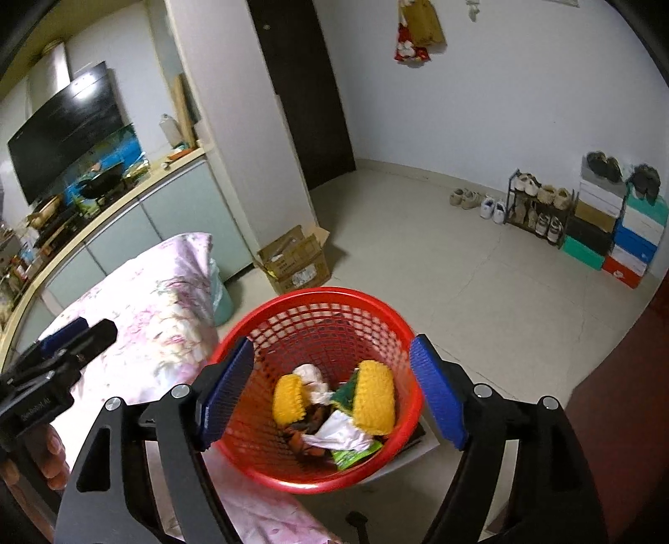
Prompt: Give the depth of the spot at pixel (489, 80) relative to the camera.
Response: about 95.3 centimetres

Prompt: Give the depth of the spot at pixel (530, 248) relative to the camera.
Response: about 107.3 centimetres

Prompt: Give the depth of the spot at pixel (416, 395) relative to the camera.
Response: about 17.0 centimetres

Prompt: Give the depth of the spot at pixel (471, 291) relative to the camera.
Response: about 100.8 centimetres

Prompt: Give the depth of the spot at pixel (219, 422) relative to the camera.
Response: about 7.1 centimetres

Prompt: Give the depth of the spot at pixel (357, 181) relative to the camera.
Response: about 209.5 centimetres

